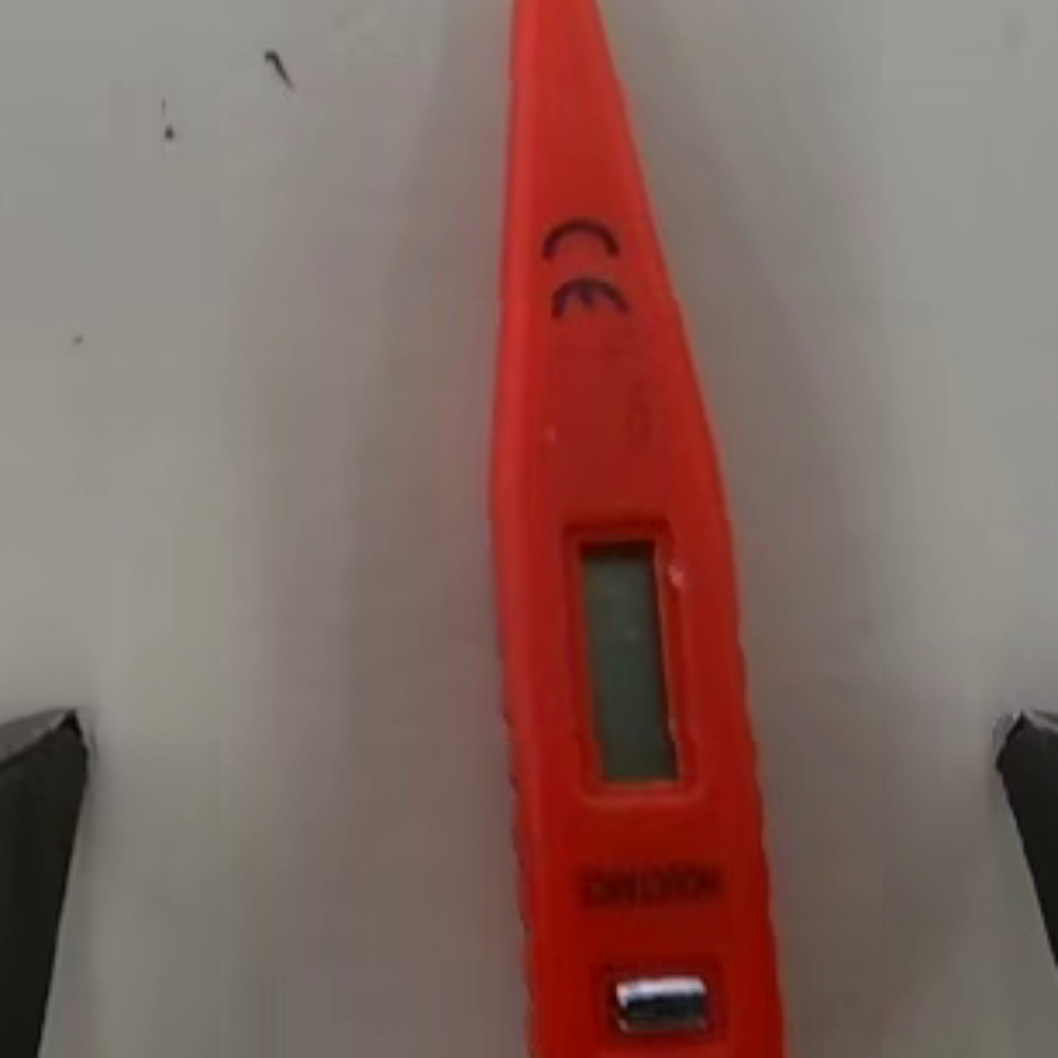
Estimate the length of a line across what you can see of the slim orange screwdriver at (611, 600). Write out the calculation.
True span: about 1.6 cm
Opposite edges: (500, 610), (734, 591)
Span in the image = sqrt((734 - 500)^2 + (610 - 591)^2) = 235 px
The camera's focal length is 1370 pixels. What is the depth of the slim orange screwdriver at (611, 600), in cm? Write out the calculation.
Depth = focal length * true span / span in the image = 1370 * 1.6 / 235 = 9.3 cm
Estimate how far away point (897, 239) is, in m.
0.106
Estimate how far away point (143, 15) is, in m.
0.106
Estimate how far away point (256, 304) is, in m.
0.104
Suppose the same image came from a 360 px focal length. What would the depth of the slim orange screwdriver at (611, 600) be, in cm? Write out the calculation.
Depth = focal length * true span / span in the image = 360 * 1.6 / 235 = 2.5 cm
